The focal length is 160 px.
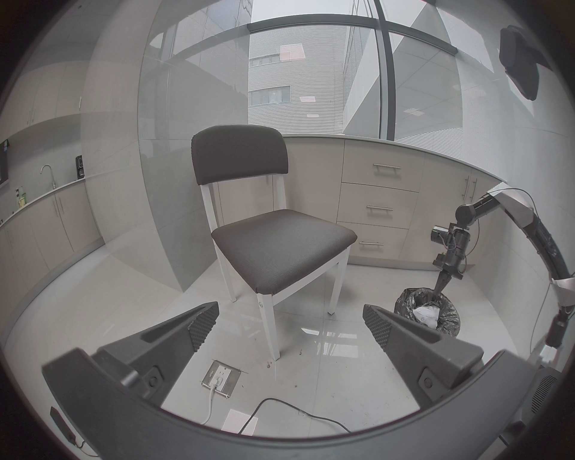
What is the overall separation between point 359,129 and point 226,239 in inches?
51.93

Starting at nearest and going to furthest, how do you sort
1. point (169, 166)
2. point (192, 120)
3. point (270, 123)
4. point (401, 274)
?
point (169, 166)
point (192, 120)
point (401, 274)
point (270, 123)

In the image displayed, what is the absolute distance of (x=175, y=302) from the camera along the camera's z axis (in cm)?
68.5

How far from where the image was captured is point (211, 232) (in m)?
0.509

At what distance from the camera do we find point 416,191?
68.0 cm

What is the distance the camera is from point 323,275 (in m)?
0.939

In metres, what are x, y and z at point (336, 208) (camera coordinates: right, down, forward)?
(0.274, -0.114, 0.840)

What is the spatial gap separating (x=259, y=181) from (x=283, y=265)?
2.160 ft

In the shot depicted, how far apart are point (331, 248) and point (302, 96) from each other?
1.369 m

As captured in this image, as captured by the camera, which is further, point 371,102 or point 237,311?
point 371,102

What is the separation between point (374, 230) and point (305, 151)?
593 millimetres

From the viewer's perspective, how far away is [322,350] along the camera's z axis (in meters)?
0.518

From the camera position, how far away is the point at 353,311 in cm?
68.6

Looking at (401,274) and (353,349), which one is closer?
(353,349)

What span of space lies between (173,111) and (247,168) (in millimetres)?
525

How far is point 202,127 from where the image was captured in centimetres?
74.3

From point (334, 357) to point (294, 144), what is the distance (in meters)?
0.993

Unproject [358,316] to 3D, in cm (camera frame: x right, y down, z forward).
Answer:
(35.1, 43.0, 65.4)

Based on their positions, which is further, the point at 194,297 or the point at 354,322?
the point at 194,297

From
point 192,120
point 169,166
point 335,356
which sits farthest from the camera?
point 192,120

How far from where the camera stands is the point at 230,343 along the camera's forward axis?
53.2cm

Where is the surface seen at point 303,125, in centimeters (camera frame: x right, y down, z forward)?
(14.5, -90.9, 119.7)

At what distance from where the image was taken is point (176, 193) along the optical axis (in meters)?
0.669
